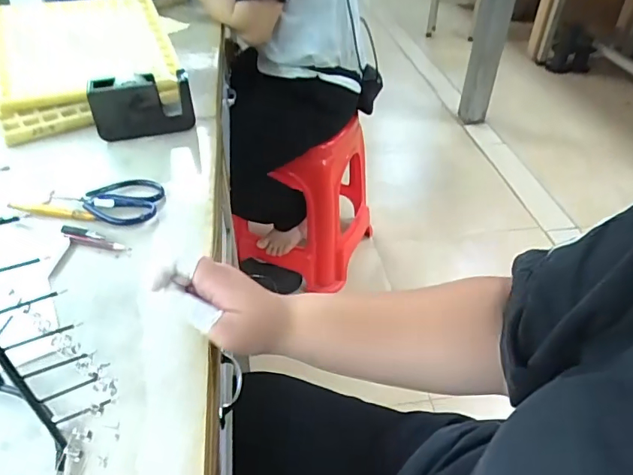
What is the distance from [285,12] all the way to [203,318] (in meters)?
0.88

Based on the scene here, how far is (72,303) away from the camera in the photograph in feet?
1.49

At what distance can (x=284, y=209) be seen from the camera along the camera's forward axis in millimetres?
1385

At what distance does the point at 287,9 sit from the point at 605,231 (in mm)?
931

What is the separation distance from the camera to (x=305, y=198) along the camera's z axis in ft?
4.50

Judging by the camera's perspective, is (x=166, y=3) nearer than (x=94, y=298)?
No

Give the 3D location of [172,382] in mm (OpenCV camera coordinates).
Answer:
(-110, 111, 374)

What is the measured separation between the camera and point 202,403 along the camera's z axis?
0.36 m

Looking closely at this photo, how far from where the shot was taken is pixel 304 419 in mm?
540

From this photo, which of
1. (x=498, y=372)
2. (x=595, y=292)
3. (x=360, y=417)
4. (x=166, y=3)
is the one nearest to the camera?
(x=595, y=292)

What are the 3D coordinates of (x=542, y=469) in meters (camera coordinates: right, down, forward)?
(0.107, 0.110, 0.232)

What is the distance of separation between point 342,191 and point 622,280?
146.0cm

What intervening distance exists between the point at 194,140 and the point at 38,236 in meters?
0.25

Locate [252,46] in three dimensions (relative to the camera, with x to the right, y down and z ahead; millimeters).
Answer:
(-149, -445, 1140)

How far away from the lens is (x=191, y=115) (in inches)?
26.61

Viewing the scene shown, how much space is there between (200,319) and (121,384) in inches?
3.30

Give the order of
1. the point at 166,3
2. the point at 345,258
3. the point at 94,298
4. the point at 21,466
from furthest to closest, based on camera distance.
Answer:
the point at 345,258, the point at 166,3, the point at 94,298, the point at 21,466

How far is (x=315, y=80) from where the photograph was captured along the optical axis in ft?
3.79

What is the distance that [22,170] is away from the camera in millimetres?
638

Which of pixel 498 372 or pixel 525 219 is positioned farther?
pixel 525 219

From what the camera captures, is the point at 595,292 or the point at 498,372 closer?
the point at 595,292

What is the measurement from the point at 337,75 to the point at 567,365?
0.96 meters

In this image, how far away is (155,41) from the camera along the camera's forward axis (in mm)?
760
